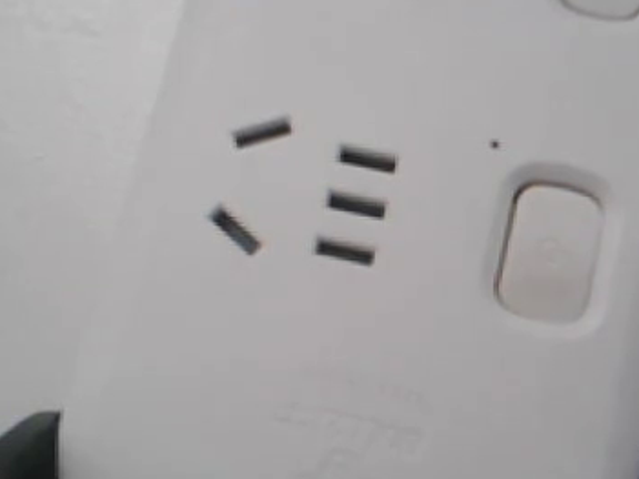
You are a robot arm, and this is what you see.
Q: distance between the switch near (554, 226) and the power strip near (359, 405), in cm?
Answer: Best guess: 3.4 centimetres.
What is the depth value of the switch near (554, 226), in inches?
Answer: It's 4.5 inches away.
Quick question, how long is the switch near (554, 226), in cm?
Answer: About 1.8 centimetres, I think.
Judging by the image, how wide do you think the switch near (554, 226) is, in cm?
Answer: Looks like 1.1 centimetres.
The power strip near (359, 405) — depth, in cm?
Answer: Roughly 10.7 centimetres from the viewpoint.
